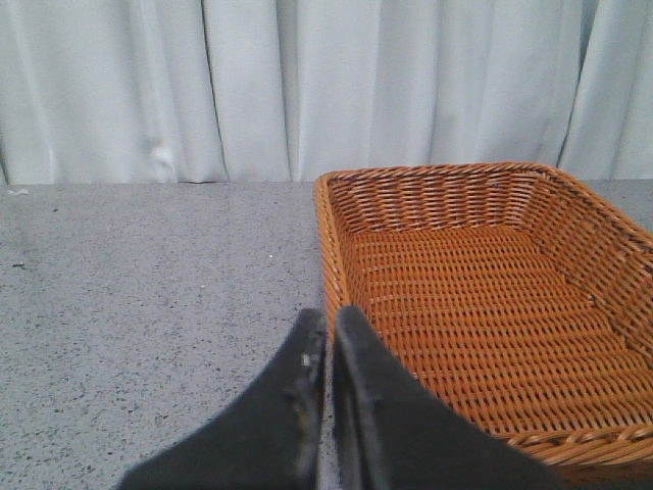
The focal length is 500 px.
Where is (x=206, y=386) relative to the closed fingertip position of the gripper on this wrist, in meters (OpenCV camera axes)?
(-0.078, 0.072, 0.213)

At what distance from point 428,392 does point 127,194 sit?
0.607 meters

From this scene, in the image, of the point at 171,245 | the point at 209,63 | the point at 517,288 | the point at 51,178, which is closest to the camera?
the point at 517,288

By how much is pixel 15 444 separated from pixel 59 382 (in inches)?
1.96

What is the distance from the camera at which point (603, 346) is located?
344 millimetres

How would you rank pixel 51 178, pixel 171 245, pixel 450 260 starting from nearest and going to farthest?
pixel 450 260 < pixel 171 245 < pixel 51 178

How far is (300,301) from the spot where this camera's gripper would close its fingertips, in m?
0.301

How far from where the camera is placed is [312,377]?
81 millimetres

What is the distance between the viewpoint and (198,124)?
2.005 feet

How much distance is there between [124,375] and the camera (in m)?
0.339

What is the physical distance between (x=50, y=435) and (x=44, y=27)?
0.461 metres

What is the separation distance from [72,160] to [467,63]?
0.505 m

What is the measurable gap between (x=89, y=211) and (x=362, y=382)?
0.569 m

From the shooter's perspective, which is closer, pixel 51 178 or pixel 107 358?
pixel 107 358

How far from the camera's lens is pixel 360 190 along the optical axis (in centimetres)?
49.7

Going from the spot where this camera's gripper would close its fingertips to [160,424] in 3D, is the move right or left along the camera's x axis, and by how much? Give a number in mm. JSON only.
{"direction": "left", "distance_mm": 99}

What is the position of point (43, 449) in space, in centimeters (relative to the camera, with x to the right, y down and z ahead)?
(-16.0, 12.7, 28.6)

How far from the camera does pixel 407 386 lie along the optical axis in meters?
0.077

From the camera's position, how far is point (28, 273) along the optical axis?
459mm

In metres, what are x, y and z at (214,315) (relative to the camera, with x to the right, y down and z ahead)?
(-0.089, 0.072, 0.399)

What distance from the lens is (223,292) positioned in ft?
1.407

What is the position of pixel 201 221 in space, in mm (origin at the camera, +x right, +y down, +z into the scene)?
(-139, -4, 556)

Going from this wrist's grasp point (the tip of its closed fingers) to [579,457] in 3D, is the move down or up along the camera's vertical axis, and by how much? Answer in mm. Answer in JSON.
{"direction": "down", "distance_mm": 60}

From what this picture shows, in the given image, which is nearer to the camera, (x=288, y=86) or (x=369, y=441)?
(x=369, y=441)

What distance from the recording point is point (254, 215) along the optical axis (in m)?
0.567

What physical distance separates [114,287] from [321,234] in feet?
0.635

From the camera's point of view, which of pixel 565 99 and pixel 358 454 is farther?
pixel 565 99
